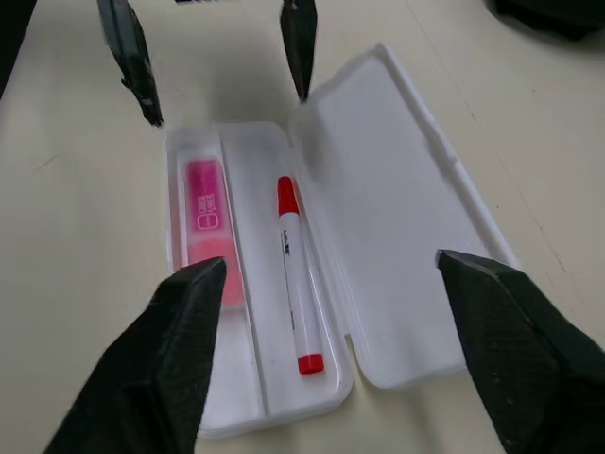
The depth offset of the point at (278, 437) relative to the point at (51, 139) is -7.9 centimeters.
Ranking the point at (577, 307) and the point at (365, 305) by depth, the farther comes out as the point at (577, 307).
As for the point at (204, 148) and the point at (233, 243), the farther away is the point at (204, 148).
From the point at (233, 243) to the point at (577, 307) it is 23.4 centimeters.
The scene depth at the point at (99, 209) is 23.5 centimeters.
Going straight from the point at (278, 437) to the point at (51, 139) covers 24.9 centimeters.
